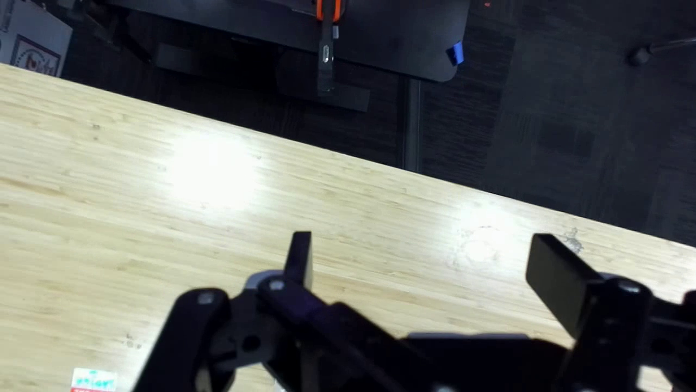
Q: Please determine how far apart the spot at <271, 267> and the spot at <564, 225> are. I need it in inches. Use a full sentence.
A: The distance separating the spot at <271, 267> and the spot at <564, 225> is roughly 15.4 inches.
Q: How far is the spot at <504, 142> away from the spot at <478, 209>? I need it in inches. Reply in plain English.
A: Straight-line distance, the spot at <504, 142> to the spot at <478, 209>: 32.8 inches.
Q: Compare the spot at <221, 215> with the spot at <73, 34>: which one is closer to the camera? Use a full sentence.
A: Comparing how far the spot at <221, 215> and the spot at <73, 34> are from the camera, the nearer is the spot at <221, 215>.
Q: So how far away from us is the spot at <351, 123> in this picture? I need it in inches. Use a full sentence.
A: From the viewpoint of this photo, the spot at <351, 123> is 48.2 inches away.
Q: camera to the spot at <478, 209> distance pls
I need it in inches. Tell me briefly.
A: The spot at <478, 209> sits 20.6 inches from the camera.
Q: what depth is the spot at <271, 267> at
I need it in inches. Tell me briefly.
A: The spot at <271, 267> sits 19.7 inches from the camera.
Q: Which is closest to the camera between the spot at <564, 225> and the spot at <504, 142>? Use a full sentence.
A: The spot at <564, 225> and the spot at <504, 142> differ in depth, and the closer of them is the spot at <564, 225>.
